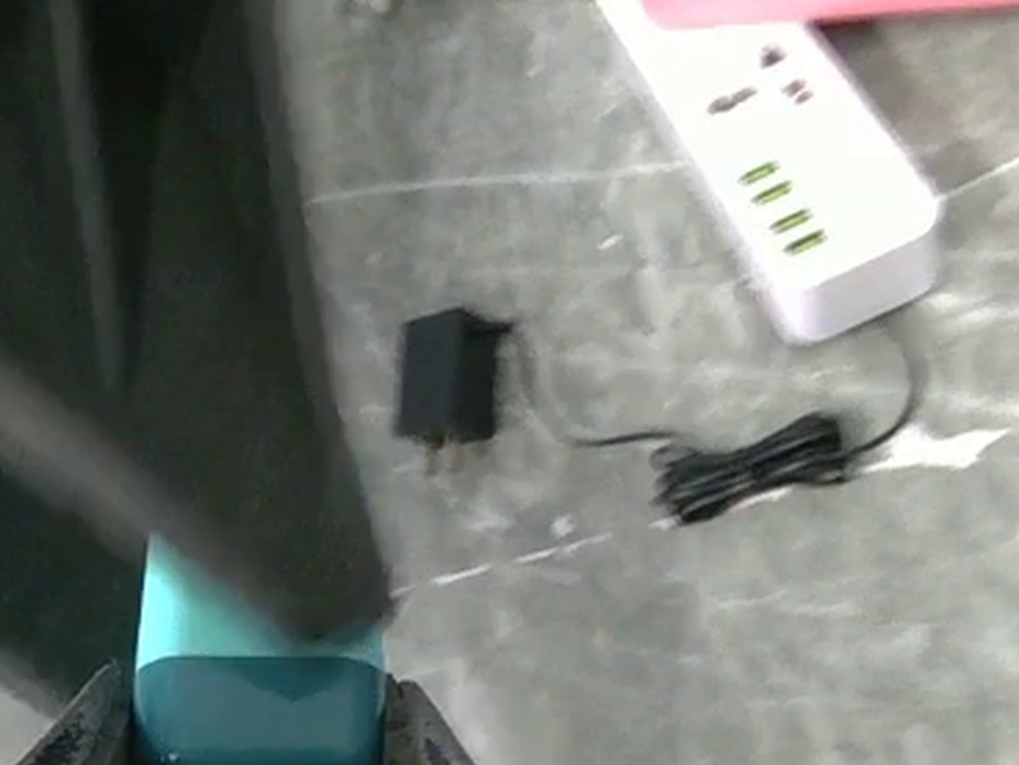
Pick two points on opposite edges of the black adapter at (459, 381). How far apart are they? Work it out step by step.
Physical size ≈ 3.8 cm
Opposite edges: (402, 374), (496, 387)
Size in pixels = sqrt((496 - 402)^2 + (387 - 374)^2) = 95 px
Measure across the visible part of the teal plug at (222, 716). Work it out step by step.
Physical size ≈ 2.5 cm
Opposite edges: (137, 716), (380, 716)
Size in pixels = 380 - 137 = 243 px
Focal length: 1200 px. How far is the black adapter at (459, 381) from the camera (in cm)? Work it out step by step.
Depth = focal length * physical size / size in pixels = 1200 * 3.8 / 95 = 48.0 cm
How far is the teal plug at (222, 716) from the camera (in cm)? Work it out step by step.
Depth = focal length * physical size / size in pixels = 1200 * 2.5 / 243 = 12.3 cm
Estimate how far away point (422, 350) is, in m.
0.481
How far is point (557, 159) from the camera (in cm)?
48.3
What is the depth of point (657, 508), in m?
0.419
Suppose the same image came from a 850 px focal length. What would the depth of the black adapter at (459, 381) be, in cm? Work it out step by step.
Depth = focal length * physical size / size in pixels = 850 * 3.8 / 95 = 34.0 cm
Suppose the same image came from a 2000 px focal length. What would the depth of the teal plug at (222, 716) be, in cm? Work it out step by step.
Depth = focal length * physical size / size in pixels = 2000 * 2.5 / 243 = 20.6 cm
